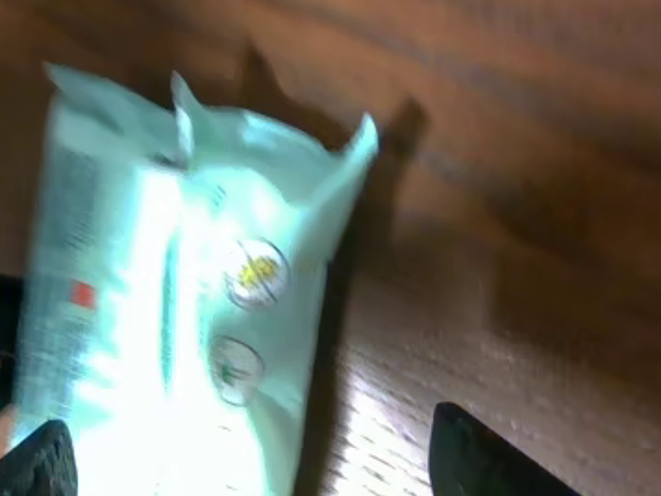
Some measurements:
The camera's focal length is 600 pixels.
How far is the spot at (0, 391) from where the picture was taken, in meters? 0.139
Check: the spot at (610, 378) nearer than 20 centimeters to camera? Yep.
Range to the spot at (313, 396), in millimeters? 136
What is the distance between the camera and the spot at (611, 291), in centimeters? 11.7
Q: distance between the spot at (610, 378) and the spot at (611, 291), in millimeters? 16
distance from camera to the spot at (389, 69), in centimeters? 12.8
